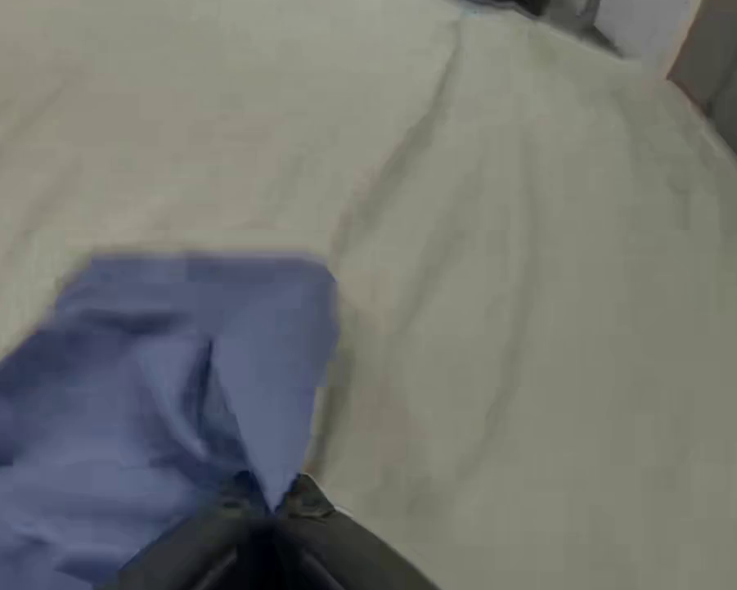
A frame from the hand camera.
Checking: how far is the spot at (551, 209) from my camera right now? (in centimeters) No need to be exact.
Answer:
Seen from the camera, the spot at (551, 209) lies at a depth of 34 cm.
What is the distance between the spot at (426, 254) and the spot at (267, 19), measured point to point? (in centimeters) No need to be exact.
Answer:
Measured point to point, the spot at (426, 254) and the spot at (267, 19) are 36 cm apart.
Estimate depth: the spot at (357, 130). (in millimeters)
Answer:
Along the camera's viewing axis, the spot at (357, 130) is 340 mm out.
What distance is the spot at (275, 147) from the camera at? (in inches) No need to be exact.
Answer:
From the viewpoint of this photo, the spot at (275, 147) is 12 in away.
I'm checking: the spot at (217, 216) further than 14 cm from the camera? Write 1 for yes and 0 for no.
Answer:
1
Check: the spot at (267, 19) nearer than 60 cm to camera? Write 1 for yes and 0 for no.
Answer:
1
